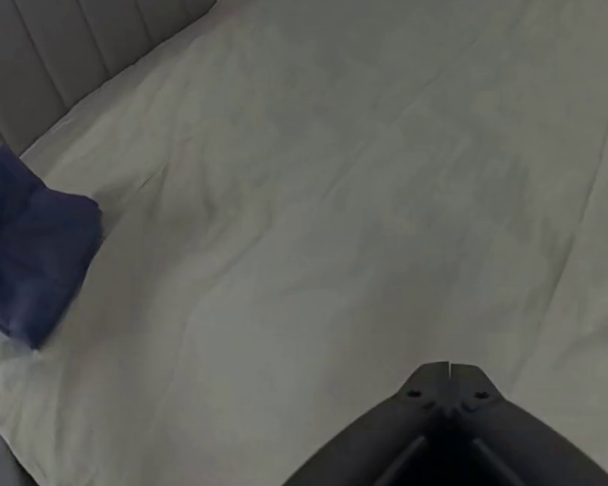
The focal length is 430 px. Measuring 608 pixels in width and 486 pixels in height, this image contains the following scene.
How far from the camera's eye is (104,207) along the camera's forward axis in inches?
20.83

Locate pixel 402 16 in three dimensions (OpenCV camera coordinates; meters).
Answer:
(0.153, -0.394, 0.667)

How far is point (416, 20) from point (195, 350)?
1.978 feet

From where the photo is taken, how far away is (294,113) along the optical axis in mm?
526

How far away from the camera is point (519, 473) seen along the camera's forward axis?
6.3 centimetres

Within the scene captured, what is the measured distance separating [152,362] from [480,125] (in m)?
0.374

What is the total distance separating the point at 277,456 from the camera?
0.254m

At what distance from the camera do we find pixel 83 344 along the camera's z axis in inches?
14.89

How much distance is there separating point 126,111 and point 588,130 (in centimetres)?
73.6

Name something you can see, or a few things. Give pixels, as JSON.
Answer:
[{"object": "shirt", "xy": [35, 268]}]

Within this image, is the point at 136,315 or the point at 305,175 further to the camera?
the point at 305,175

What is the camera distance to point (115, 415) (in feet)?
1.034

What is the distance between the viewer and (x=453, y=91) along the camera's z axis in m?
0.449

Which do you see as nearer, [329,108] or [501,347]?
[501,347]

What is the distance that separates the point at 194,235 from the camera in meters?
0.425

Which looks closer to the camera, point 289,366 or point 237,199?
point 289,366

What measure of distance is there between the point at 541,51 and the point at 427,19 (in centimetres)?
23.7

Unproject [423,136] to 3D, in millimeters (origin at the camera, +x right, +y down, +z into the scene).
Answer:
(117, -107, 409)
